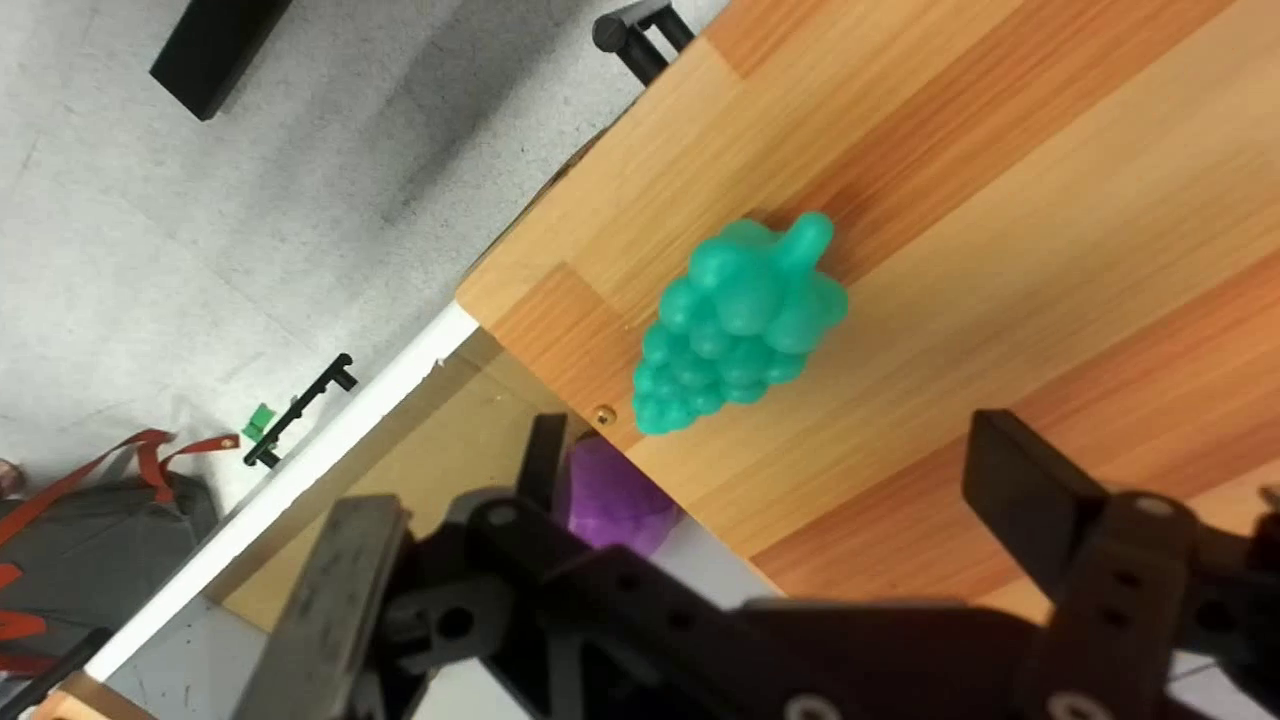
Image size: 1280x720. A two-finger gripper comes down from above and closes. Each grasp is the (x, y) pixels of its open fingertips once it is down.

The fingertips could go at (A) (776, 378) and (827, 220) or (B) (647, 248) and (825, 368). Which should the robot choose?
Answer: B

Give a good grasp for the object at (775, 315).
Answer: [[630, 268], [822, 380]]

